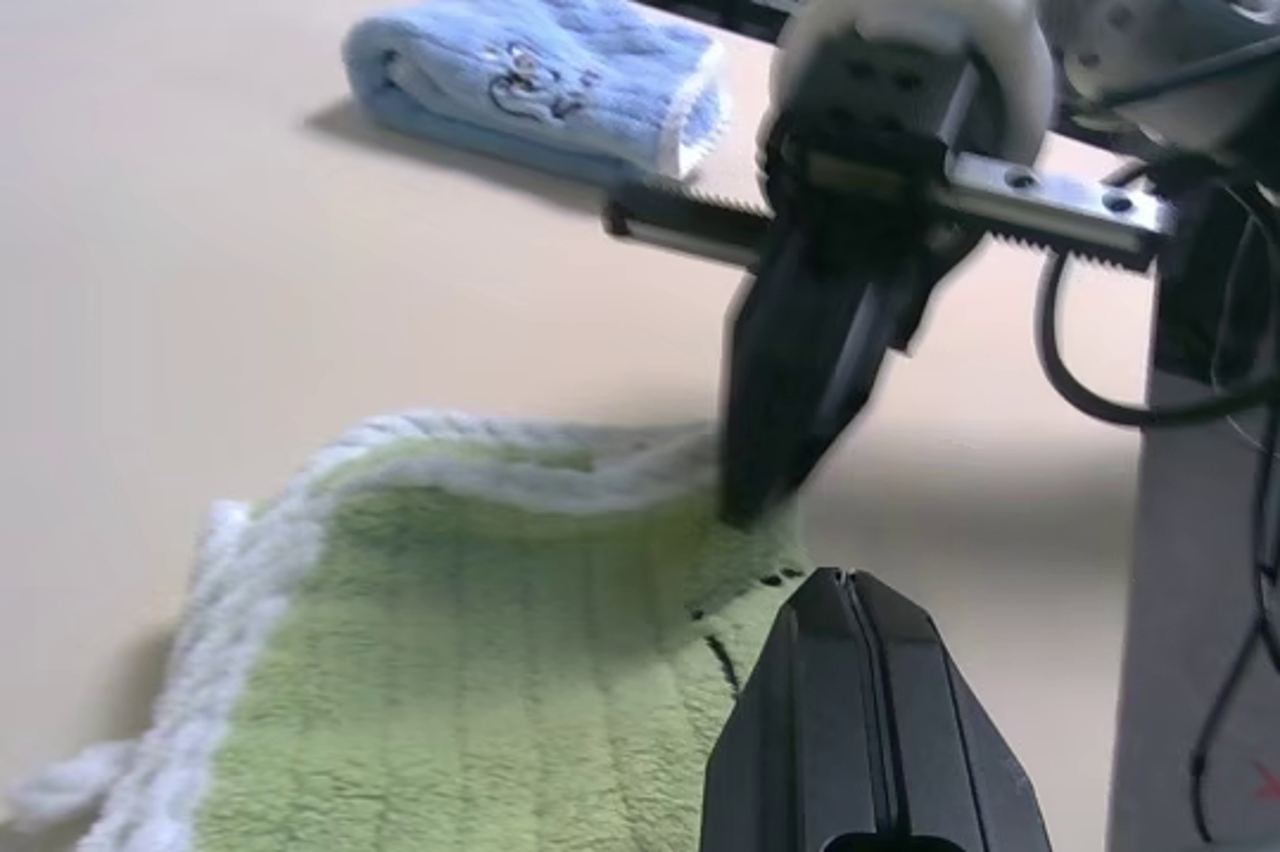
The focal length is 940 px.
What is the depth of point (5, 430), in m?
0.242
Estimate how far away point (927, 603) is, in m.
0.270
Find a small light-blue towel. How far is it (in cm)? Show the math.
Position in the image: (552, 74)
Opposite edges: (366, 21), (725, 121)
Span in the image = sqrt((725 - 366)^2 + (121 - 21)^2) = 373 px
True span ≈ 14.6 cm
Depth = focal length * true span / span in the image = 940 * 14.6 / 373 = 36.8 cm
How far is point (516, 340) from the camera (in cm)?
31.4
